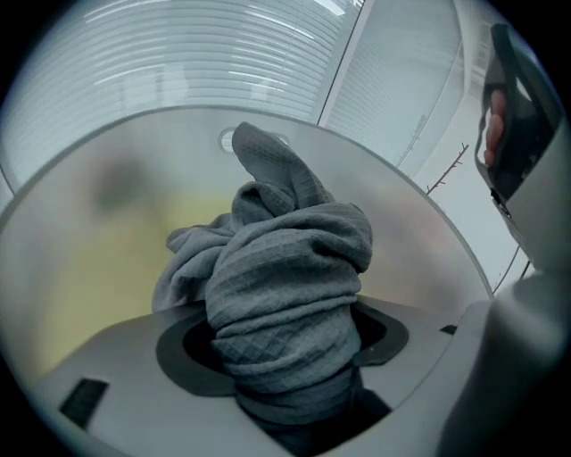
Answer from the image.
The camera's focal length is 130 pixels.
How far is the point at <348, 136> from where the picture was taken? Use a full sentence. The photo places the point at <348, 136> at a depth of 49.3 centimeters.
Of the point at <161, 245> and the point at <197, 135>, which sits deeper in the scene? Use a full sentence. In this photo, of the point at <161, 245> and the point at <197, 135>, the more distant one is the point at <197, 135>.
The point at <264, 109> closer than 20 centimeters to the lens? no
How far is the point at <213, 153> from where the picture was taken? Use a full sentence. The photo places the point at <213, 153> at a depth of 34.5 centimeters.
